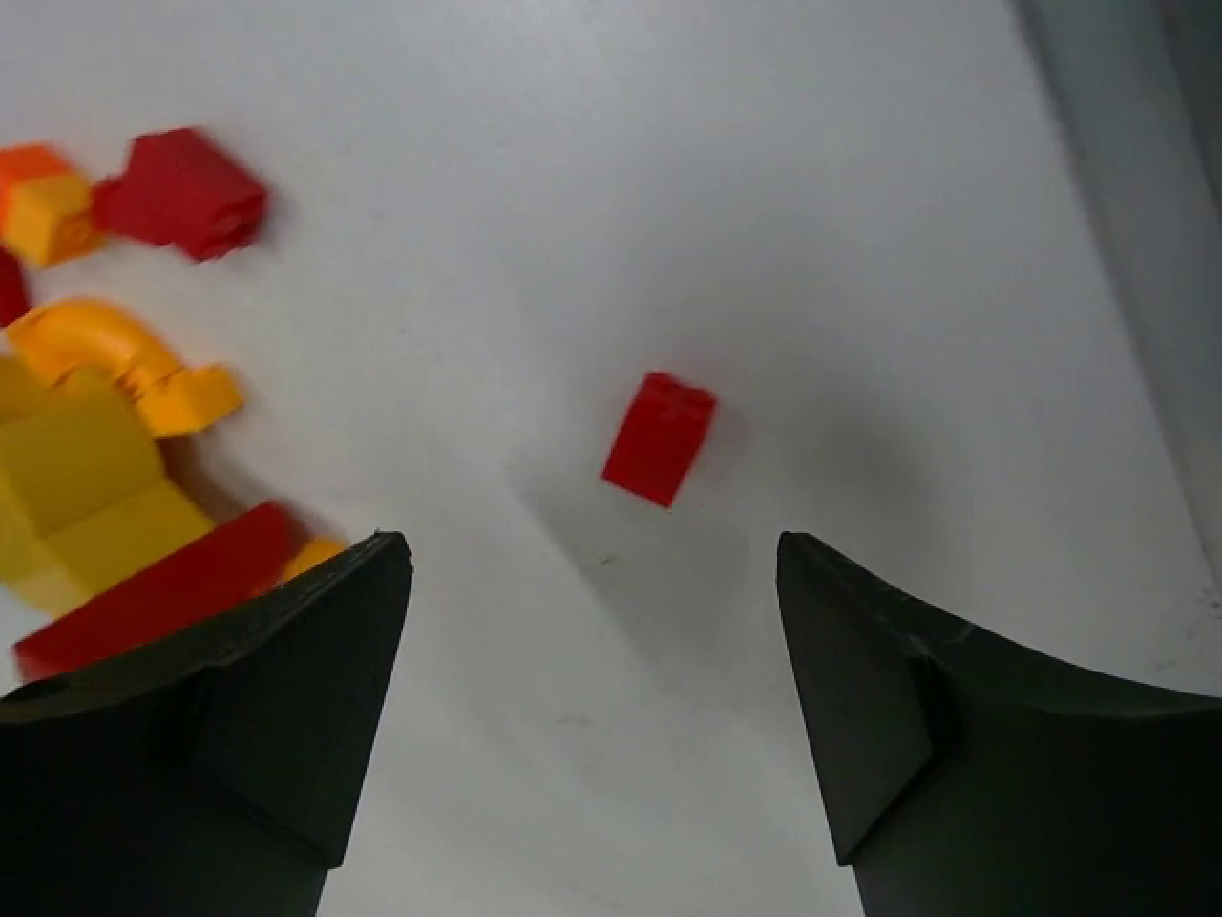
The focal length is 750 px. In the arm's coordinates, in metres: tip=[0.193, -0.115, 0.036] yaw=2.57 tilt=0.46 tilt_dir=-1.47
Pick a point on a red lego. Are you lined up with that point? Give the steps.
Red lego: pixel (669, 419)
Where the gripper would land: (623, 484)
Error right in the picture ≈ 0.013 m
Error up in the picture ≈ 0.025 m
Picture right, in the arm's axes = (cos(yaw), sin(yaw)) = (cos(2.57), sin(2.57)) = (-0.841, 0.541)
Picture up, in the arm's axes = (-sin(yaw), cos(yaw)) = (-0.541, -0.841)
Move = error right × picture right + error up × picture up = 0.013 × (-0.841, 0.541) + 0.025 × (-0.541, -0.841) = (-0.024, -0.014) m
Target = tip + move = (0.193, -0.115) + (-0.024, -0.014) = (0.169, -0.129) m
Distance to move = √((-0.024)² + (-0.014)²) = 0.028 m
Lined up (within 0.02 m)? 0.028 ≥ 0.02, so no
